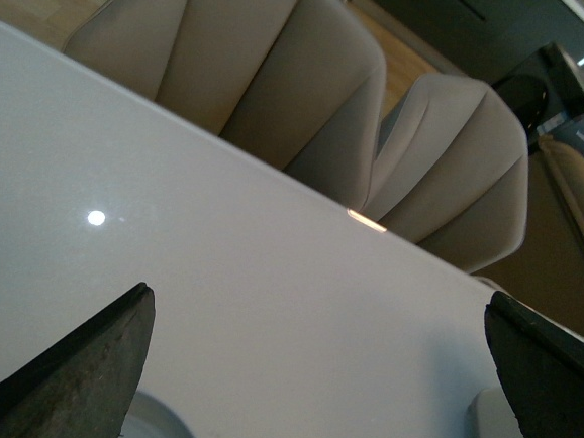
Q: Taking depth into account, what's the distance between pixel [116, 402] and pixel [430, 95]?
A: 74.7 centimeters
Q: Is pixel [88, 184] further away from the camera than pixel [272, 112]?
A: no
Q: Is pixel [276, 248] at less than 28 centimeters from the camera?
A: no
